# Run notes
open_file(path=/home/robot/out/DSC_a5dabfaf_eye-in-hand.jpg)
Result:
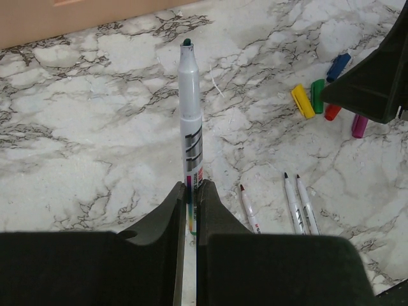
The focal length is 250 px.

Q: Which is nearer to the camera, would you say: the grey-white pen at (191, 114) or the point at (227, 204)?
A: grey-white pen at (191, 114)
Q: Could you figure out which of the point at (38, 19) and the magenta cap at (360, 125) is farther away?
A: magenta cap at (360, 125)
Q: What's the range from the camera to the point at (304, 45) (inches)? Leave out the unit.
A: 12.2
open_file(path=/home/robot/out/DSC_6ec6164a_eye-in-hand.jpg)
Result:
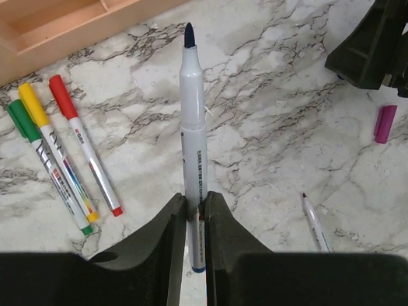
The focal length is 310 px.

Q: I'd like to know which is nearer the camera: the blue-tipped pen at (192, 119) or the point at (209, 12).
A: blue-tipped pen at (192, 119)
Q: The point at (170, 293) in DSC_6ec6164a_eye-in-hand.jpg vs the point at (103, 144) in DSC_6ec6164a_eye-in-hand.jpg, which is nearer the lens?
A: point at (170, 293) in DSC_6ec6164a_eye-in-hand.jpg
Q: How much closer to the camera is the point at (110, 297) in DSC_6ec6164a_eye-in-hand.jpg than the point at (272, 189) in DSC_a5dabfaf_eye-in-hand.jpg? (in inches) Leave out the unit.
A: 9.5
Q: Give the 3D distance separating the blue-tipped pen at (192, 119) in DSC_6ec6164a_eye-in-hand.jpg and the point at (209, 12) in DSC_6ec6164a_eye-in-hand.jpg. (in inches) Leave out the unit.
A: 9.2
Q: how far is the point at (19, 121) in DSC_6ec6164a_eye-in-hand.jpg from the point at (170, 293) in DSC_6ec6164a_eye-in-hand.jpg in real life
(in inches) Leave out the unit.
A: 10.3
